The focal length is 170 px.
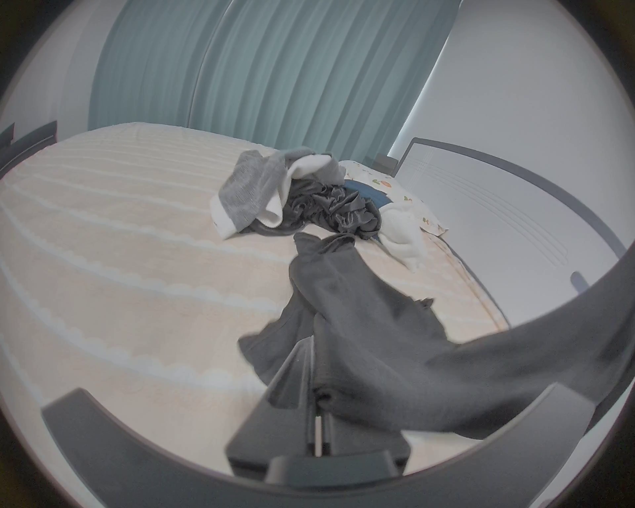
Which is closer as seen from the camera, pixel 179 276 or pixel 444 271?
pixel 179 276

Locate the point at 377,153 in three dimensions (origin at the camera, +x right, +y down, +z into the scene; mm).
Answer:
(540, -902, 1361)

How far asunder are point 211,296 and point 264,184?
0.528ft

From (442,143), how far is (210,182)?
110.2cm

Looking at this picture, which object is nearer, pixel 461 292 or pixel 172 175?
pixel 172 175

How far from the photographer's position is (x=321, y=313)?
6.30 inches

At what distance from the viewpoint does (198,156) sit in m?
0.42

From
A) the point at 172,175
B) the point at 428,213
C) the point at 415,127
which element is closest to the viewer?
the point at 172,175

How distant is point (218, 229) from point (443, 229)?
0.81 metres

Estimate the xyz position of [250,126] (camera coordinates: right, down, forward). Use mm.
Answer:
(-527, -1014, 1116)

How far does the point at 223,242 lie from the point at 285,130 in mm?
1362

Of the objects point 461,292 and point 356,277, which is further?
point 461,292

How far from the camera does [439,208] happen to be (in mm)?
696

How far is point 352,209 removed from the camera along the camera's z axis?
1.030 ft

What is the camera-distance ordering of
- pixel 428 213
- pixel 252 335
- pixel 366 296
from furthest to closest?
pixel 428 213 → pixel 366 296 → pixel 252 335

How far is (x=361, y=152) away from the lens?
1359mm

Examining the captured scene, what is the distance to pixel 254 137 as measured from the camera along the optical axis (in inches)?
46.41

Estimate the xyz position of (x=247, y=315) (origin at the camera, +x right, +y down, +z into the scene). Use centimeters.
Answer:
(-6.8, 5.9, 15.4)

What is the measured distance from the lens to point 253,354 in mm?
123

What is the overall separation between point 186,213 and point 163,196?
0.242 feet

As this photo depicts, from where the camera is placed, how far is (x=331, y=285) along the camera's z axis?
0.19 meters

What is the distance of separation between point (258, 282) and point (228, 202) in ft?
0.45

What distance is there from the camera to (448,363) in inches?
6.56
